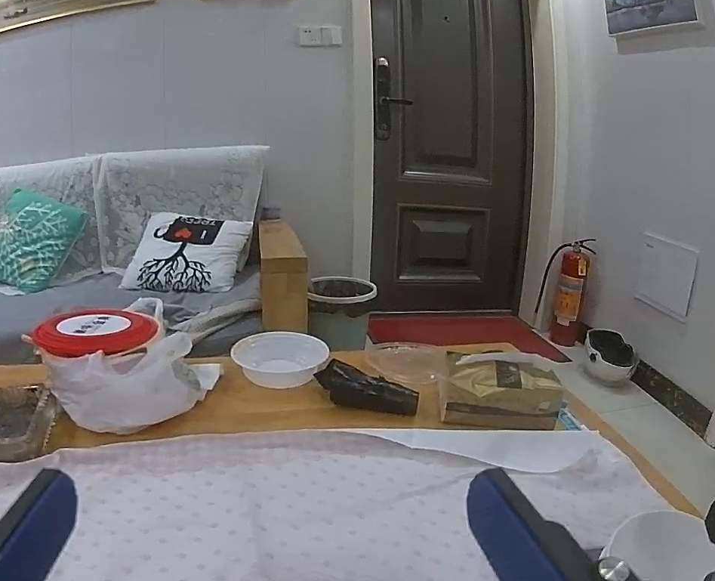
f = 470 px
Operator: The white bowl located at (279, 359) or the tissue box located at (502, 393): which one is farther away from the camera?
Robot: white bowl
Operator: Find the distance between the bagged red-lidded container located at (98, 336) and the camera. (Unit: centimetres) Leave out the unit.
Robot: 48.8
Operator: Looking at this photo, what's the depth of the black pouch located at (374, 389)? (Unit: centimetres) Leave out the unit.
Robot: 58.8
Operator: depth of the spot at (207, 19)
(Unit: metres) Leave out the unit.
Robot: 1.557
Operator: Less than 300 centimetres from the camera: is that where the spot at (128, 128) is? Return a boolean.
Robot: True
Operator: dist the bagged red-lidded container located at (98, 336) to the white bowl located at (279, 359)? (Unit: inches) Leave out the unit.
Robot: 11.7
